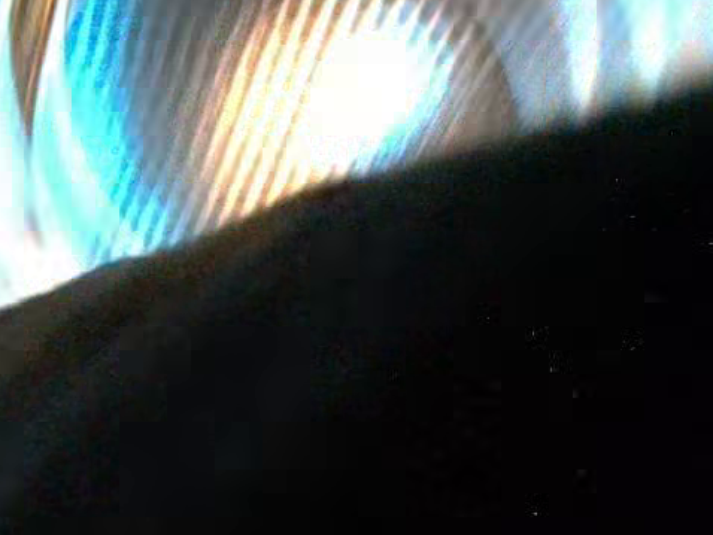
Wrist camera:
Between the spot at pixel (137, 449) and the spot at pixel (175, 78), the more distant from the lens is the spot at pixel (175, 78).
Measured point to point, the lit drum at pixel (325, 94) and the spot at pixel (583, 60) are 17.0 cm apart.
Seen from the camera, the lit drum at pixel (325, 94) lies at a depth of 40.2 cm.
